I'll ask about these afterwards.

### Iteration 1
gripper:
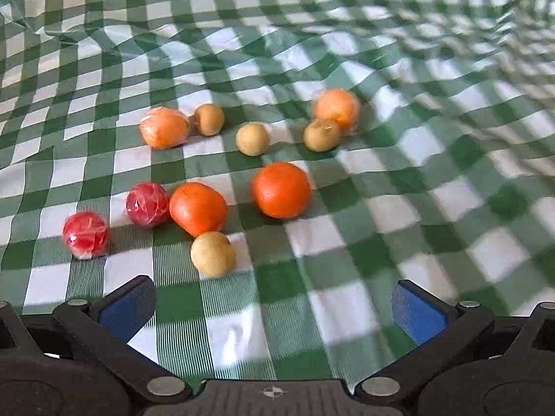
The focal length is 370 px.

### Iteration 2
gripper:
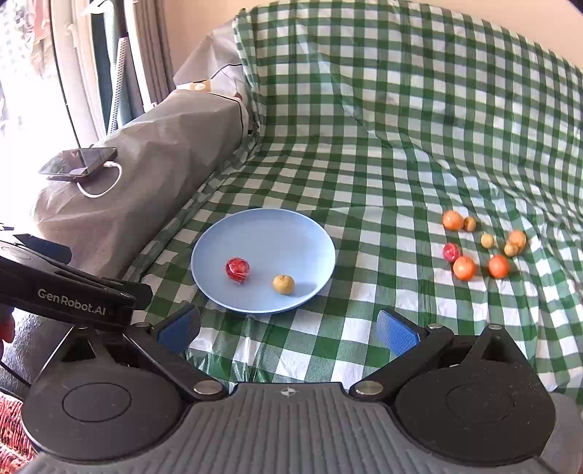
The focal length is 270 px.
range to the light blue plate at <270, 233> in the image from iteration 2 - 423 millimeters.
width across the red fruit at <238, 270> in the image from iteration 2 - 32 millimeters.
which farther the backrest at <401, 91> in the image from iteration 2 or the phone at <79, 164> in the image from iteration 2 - The backrest.
